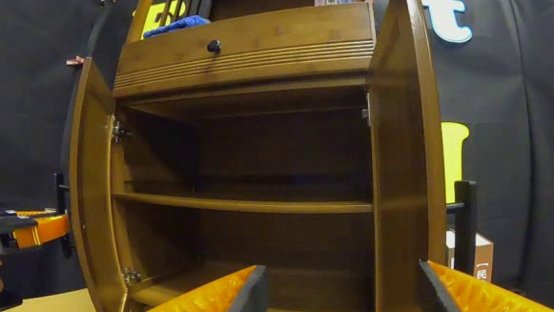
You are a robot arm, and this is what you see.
Tell me if the shoe cabinet at x=258, y=54 is farther away than the surface at x=133, y=113. Write 1 for yes and 0 for no.
=> 0
At what distance from the camera does the surface at x=425, y=42 appear?
=> 6.3 inches
Between the surface at x=261, y=242 and the surface at x=286, y=38, which is at greater depth?
=> the surface at x=261, y=242
Please compute the straight-line distance between the shoe cabinet at x=258, y=54 and the surface at x=261, y=242.
=> 24.0 inches
